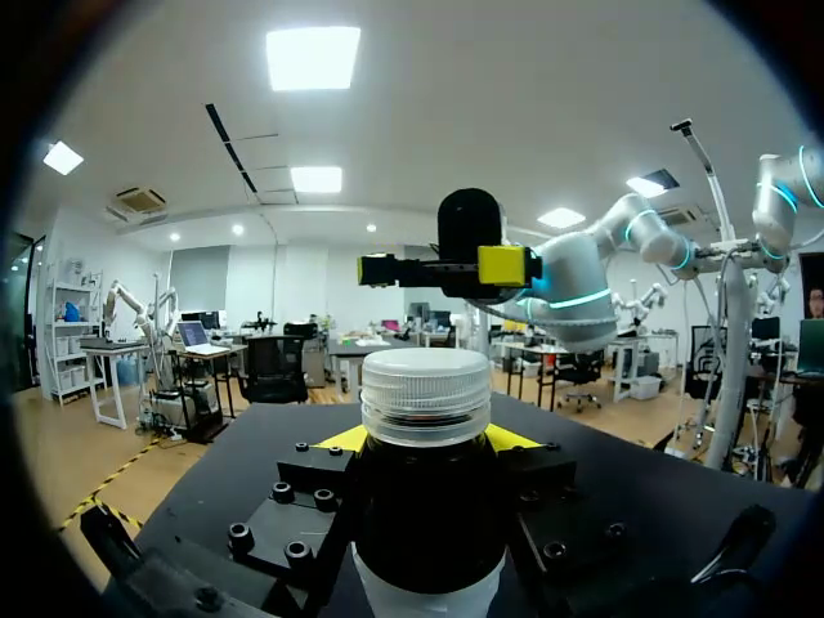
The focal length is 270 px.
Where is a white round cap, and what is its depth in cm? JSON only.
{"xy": [425, 395], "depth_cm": 7.8}
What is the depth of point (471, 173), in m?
2.170
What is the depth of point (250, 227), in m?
2.712
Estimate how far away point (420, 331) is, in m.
3.957
